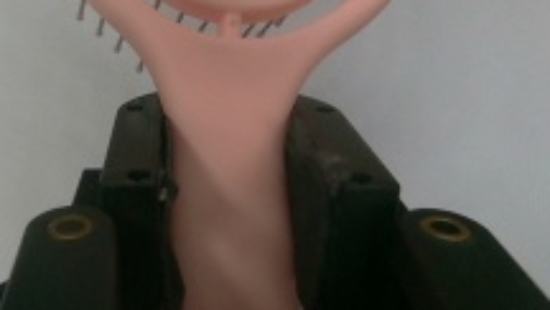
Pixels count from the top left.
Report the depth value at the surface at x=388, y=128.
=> 19.9 cm
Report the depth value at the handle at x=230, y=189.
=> 7.7 cm
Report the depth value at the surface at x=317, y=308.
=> 7.1 cm
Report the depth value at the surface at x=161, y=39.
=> 7.5 cm
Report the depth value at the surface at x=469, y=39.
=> 21.7 cm
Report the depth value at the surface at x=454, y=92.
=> 20.9 cm
